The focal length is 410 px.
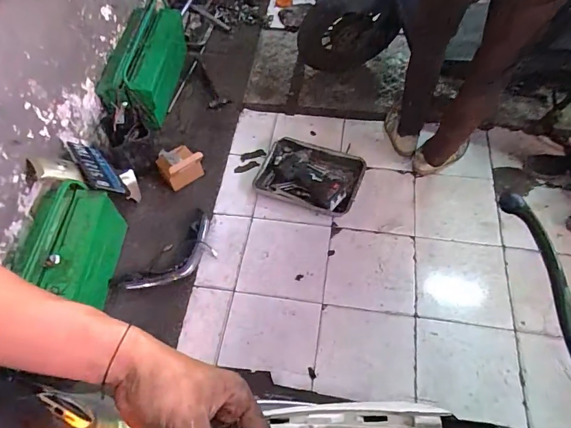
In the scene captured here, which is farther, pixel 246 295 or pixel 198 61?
pixel 198 61

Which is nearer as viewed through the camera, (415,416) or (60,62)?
(415,416)

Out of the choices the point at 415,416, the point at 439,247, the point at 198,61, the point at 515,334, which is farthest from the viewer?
the point at 198,61

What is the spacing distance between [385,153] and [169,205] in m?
0.886

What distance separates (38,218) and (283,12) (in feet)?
5.258

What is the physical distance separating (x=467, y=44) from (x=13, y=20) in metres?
1.471

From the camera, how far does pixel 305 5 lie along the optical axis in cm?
218.0

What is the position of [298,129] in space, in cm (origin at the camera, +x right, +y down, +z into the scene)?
(5.4, -36.1, 174.6)

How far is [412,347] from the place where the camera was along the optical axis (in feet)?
4.022

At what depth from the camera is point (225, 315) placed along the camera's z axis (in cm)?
134.9

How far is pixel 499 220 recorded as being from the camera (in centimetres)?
141.0

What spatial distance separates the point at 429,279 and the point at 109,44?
1.584 m

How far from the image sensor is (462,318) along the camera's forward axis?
1276 mm

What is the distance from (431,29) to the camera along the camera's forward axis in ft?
4.911

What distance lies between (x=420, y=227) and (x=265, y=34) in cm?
132.7

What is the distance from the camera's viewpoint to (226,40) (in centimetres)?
210.5

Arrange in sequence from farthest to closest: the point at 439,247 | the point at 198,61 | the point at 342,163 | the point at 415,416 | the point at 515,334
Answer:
the point at 198,61, the point at 342,163, the point at 439,247, the point at 515,334, the point at 415,416

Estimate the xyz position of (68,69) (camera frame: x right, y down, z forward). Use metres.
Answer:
(-0.795, -0.529, 1.490)

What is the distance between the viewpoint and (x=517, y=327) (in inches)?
49.47

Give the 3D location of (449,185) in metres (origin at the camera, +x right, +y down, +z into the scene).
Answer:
(0.621, -0.108, 1.537)

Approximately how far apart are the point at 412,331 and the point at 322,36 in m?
1.265

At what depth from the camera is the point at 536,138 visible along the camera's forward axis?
159.9cm

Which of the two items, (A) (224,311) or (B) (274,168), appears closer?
(A) (224,311)
